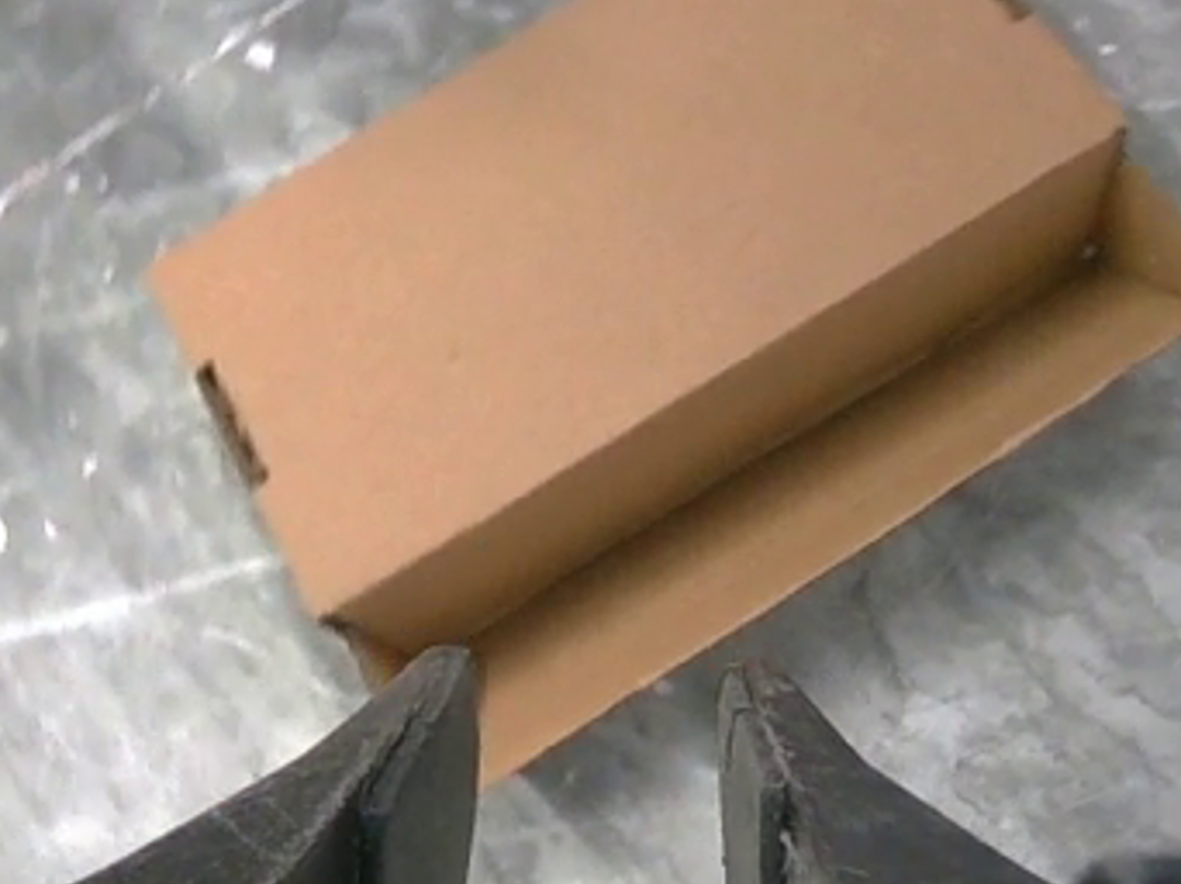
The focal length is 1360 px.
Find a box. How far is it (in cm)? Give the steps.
Location: (768, 239)
Opposite edges: (283, 547), (1065, 52)
Size in pixels = sqrt((1065 - 283)^2 + (547 - 52)^2) = 925 px
Actual size ≈ 17.8 cm
Distance from the camera = focal length * actual size / size in pixels = 1360 * 17.8 / 925 = 26.2 cm
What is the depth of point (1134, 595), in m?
0.283
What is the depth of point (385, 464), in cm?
26.1
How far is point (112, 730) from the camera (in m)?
0.313
